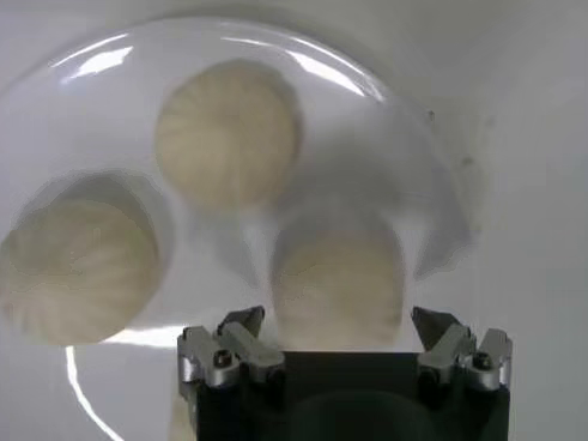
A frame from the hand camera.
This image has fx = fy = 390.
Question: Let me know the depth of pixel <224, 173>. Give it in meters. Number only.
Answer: 0.237

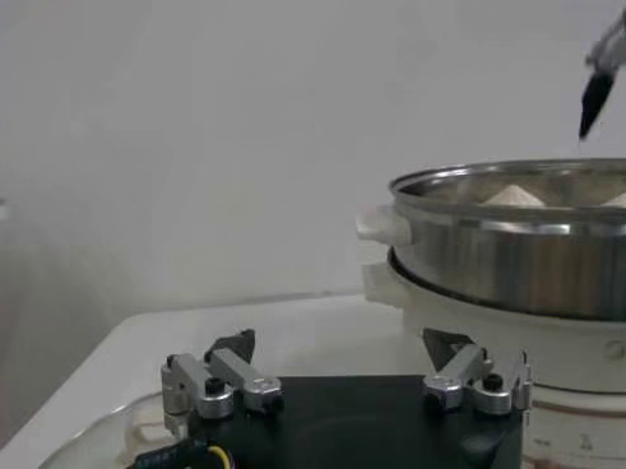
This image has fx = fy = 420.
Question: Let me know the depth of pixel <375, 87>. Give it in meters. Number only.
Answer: 0.623

